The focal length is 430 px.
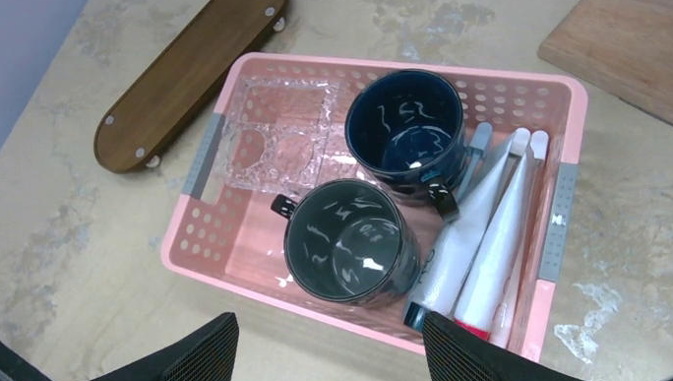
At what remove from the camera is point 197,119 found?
50.9cm

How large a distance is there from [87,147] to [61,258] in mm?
147

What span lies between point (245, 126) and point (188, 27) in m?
0.236

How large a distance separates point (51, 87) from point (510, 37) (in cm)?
62.0

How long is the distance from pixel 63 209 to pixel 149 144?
160mm

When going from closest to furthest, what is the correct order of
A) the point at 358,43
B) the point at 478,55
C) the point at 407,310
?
the point at 407,310, the point at 478,55, the point at 358,43

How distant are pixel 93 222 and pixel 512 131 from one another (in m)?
0.473

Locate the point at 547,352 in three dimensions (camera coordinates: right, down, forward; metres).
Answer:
(0.160, 0.123, 0.316)

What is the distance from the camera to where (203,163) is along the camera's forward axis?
375 millimetres

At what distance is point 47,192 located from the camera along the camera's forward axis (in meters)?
0.553

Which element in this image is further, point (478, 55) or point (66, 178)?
point (66, 178)

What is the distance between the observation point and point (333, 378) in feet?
1.177

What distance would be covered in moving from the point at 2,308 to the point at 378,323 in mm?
474

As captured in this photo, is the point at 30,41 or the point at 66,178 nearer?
the point at 66,178

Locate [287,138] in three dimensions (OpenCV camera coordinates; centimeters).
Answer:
(-4.0, -4.3, 35.7)

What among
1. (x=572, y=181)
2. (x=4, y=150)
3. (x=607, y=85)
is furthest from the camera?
(x=4, y=150)

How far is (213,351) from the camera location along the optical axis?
0.110m

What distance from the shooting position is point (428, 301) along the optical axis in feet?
1.050

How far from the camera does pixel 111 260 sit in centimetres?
48.1

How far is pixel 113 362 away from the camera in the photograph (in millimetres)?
435

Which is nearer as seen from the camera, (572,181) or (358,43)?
(572,181)

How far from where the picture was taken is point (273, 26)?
1.630ft

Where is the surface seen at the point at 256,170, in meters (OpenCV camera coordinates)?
(-0.067, -0.016, 0.359)
